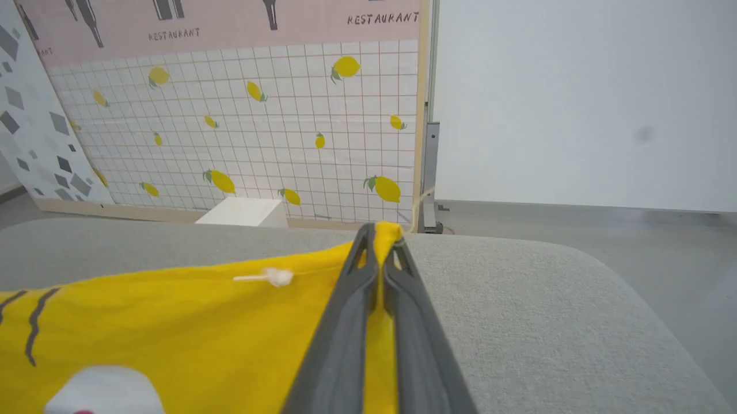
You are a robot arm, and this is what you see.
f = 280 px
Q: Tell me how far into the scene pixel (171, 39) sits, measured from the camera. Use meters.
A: 0.784 m
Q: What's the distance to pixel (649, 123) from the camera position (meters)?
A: 0.807 m
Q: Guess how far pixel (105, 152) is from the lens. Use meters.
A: 1.042 m
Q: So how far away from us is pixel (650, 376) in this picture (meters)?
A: 0.226 m
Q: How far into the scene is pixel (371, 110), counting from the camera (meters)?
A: 0.788 m
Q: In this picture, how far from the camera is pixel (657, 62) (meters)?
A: 0.732 m
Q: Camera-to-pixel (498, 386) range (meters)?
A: 0.226 m
